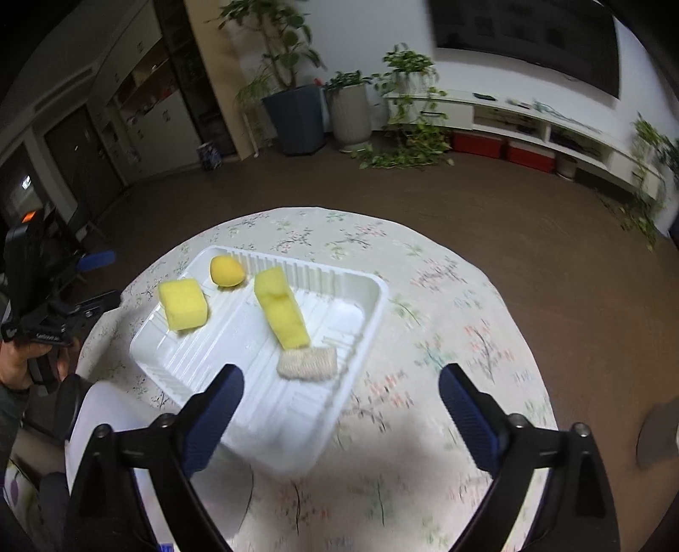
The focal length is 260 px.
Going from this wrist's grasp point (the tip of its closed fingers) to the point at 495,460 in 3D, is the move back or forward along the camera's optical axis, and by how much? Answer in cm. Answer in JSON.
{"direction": "back", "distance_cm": 7.5}

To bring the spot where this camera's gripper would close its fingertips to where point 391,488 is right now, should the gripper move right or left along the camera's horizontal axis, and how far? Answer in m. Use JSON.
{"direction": "right", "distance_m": 0.037}

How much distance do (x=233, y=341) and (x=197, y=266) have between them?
0.456 ft

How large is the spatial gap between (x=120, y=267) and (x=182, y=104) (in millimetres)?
1646

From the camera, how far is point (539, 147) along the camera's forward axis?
41.75 inches

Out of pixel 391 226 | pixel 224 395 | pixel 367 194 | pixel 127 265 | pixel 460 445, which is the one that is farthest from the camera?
pixel 127 265

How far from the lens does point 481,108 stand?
1151 millimetres

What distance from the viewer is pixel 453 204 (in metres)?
1.069

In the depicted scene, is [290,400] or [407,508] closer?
[407,508]

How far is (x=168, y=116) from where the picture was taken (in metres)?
1.801

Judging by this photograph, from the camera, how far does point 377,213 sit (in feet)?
3.666

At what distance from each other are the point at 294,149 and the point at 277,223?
1.644 meters

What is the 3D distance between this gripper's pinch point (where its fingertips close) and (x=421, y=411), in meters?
0.102

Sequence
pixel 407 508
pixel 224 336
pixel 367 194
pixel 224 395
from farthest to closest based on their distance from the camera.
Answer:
1. pixel 367 194
2. pixel 224 336
3. pixel 407 508
4. pixel 224 395

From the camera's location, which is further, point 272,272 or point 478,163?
point 478,163

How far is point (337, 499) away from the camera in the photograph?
153 mm

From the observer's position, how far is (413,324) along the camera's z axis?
9.32 inches

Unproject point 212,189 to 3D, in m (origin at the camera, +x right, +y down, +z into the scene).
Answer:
(-1.001, -0.825, 1.746)

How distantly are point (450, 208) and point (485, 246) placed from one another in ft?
0.892

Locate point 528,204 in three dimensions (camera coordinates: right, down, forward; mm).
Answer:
(943, -455, 993)

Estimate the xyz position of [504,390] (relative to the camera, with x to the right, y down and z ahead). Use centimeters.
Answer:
(13.9, 8.1, 17.7)

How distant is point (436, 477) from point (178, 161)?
336.2 cm

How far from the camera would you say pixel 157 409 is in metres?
0.221

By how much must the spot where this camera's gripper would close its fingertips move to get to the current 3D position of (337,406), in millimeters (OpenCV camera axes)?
(-3, 43, 46)

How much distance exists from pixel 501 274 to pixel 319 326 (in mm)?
807

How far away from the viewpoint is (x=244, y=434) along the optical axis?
0.630ft

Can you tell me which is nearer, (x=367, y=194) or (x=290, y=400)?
(x=290, y=400)
